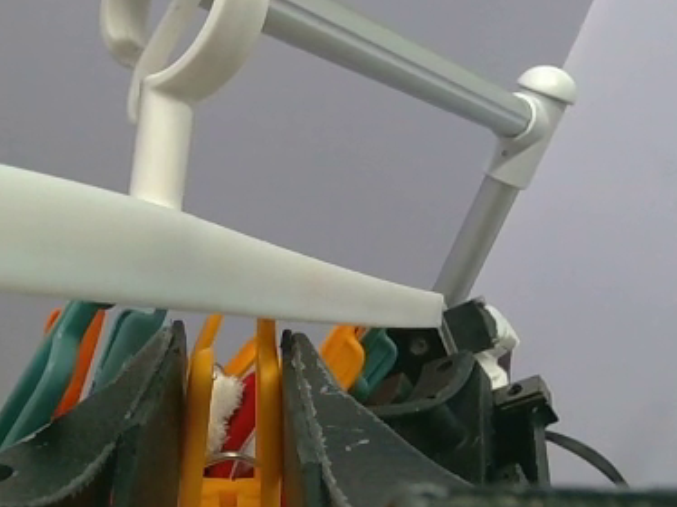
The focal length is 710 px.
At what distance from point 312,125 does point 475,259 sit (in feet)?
0.969

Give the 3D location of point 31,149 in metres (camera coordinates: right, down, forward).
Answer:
(-0.220, -0.075, 0.488)

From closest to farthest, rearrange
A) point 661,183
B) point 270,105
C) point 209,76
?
1. point 209,76
2. point 270,105
3. point 661,183

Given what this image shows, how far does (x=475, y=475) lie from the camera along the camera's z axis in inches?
9.55

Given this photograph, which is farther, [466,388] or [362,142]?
[362,142]

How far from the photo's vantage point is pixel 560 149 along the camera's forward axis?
874 mm

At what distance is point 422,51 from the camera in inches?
12.45

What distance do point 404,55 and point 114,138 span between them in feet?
0.982

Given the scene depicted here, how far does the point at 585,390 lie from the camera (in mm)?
821

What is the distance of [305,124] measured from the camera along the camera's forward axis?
0.664 meters

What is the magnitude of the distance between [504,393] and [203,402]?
6.62 inches

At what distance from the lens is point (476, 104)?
1.183ft

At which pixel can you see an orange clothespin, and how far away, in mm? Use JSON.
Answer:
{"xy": [228, 502], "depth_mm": 142}

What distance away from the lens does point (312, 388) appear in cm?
10.7

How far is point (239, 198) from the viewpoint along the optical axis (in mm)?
647

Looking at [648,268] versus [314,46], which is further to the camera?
[648,268]

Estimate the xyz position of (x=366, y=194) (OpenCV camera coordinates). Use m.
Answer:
(0.028, -0.061, 0.751)

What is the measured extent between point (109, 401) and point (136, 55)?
0.127 meters
